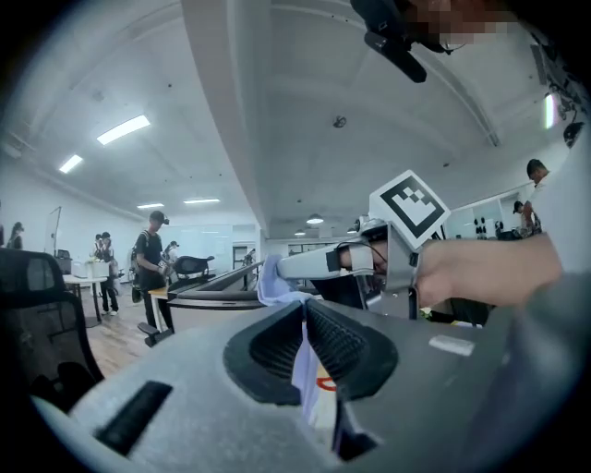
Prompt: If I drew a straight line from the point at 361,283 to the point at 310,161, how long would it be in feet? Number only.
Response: 12.6

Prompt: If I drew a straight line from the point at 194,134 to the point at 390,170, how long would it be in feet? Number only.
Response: 17.4

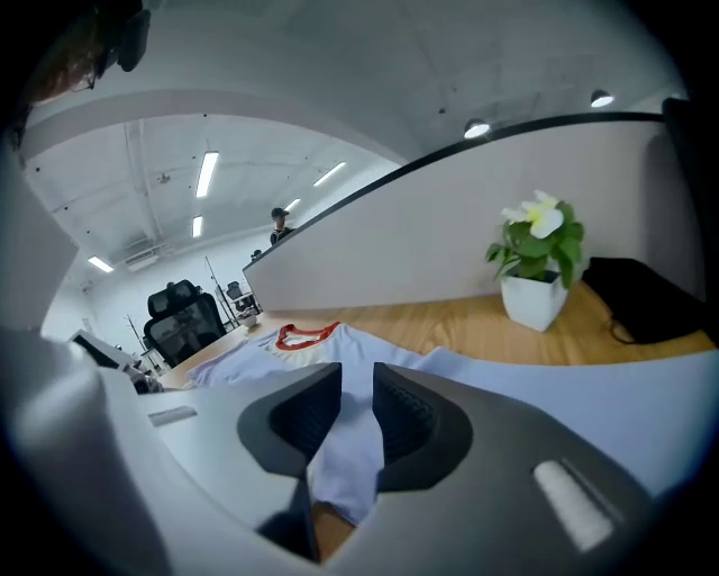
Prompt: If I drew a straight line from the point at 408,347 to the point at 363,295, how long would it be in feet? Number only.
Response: 0.7

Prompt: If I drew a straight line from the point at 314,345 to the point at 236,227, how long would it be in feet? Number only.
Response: 21.0

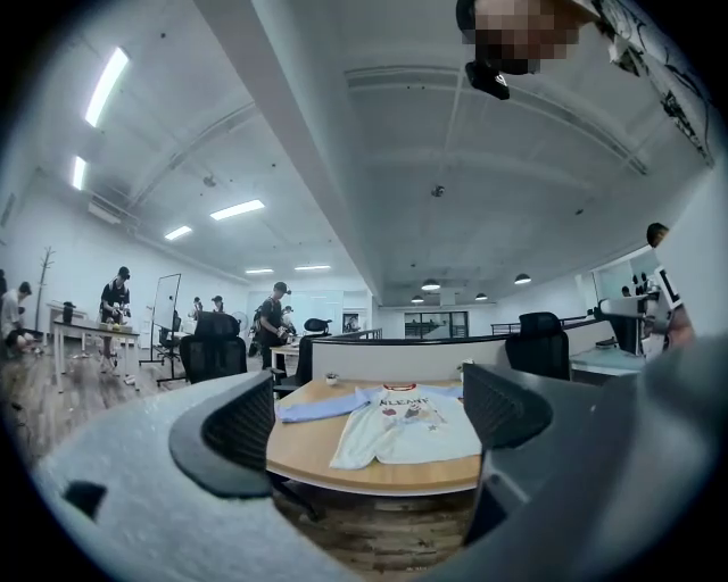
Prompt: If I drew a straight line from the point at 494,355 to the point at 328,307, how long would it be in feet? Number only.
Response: 17.6

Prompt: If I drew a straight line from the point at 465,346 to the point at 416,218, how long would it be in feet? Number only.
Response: 11.4

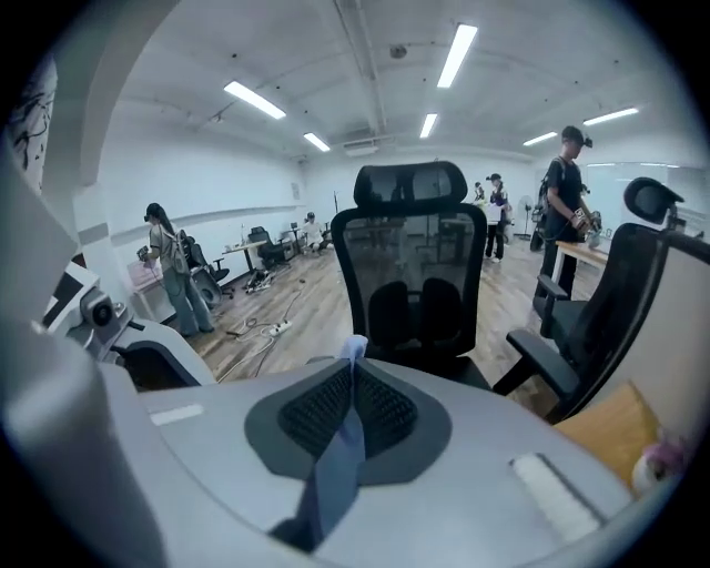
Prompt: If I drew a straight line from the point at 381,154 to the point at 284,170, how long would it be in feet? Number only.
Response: 9.6

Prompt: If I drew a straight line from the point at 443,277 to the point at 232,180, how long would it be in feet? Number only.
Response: 13.7

